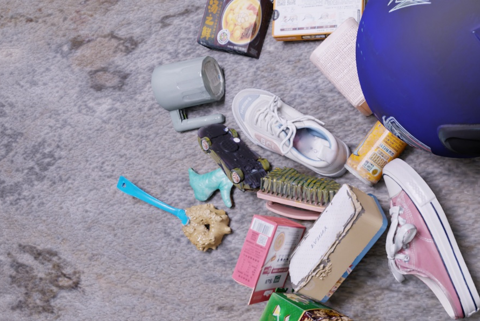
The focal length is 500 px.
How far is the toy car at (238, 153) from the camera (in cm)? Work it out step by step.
Edges: (199, 128), (260, 186)
Actual span parallel to the image plane ≈ 14.3 cm
Span in pixels = √((260 − 199)² + (186 − 128)²) = 84 px
Distance from the camera = focal length × actual span / span in pixels = 500 × 14.3 / 84 = 85.1 cm
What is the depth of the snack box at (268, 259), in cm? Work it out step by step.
Edges: (281, 217), (249, 304)
Actual span parallel to the image plane ≈ 14.4 cm
Span in pixels = √((281 − 249)² + (304 − 217)²) = 93 px
Distance from the camera = focal length × actual span / span in pixels = 500 × 14.4 / 93 = 77.4 cm
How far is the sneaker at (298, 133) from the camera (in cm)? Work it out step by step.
Edges: (232, 101), (347, 159)
Actual span parallel to the image plane ≈ 20.8 cm
Span in pixels = √((347 − 232)² + (159 − 101)²) = 129 px
Distance from the camera = focal length × actual span / span in pixels = 500 × 20.8 / 129 = 80.6 cm
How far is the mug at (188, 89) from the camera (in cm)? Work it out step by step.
Edges: (153, 95), (224, 80)
Actual span parallel to the image plane ≈ 13.1 cm
Span in pixels = √((224 − 153)² + (95 − 80)²) = 73 px
Distance from the camera = focal length × actual span / span in pixels = 500 × 13.1 / 73 = 89.7 cm
